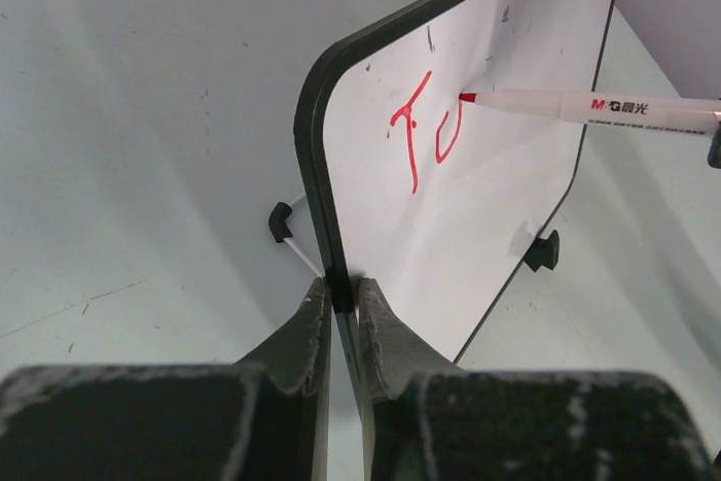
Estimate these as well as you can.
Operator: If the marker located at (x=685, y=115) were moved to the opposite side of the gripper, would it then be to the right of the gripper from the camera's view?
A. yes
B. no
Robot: B
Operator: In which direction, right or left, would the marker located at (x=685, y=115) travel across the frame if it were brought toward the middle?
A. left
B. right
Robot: A
